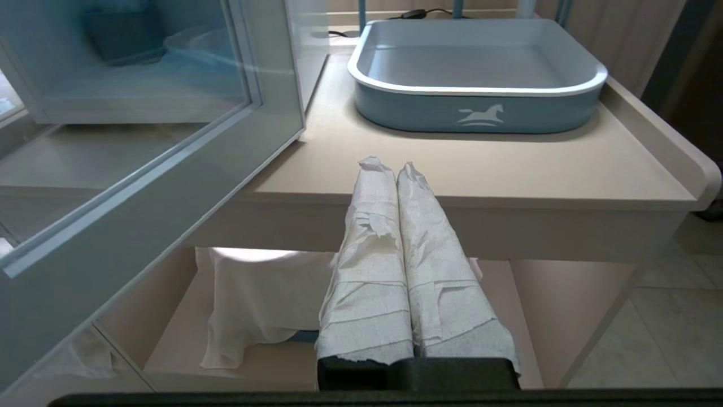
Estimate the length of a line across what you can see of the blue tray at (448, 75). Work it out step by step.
True span ≈ 33.1 cm
Edge pixels: (352, 75), (607, 75)
Apparent span = 607 - 352 = 255 px
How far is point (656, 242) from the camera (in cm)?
41.6
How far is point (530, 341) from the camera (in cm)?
78.9
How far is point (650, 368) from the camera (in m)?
1.171
